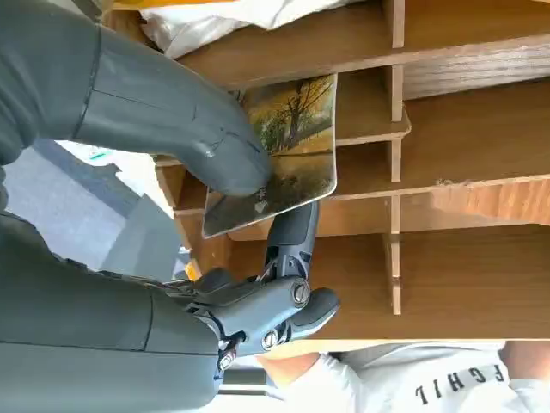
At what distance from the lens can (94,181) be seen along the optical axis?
5.222 feet

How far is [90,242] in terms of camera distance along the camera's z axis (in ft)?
6.988

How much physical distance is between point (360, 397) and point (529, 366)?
1.266ft

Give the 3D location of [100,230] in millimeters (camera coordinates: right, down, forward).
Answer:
(-957, 130, 1988)

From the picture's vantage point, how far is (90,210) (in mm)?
1813

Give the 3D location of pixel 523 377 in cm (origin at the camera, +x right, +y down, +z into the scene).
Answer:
(51.3, 35.3, 77.8)

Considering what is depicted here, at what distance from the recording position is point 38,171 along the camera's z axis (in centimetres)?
154.7

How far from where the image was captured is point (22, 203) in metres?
1.780

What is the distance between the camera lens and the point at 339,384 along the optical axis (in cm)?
67.1

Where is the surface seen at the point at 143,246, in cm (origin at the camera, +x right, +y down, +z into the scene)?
(-45.4, 13.9, 126.6)

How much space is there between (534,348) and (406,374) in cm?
31.8

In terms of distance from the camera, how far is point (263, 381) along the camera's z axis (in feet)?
16.258

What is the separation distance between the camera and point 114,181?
1.585 m

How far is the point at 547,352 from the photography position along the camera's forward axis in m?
0.788
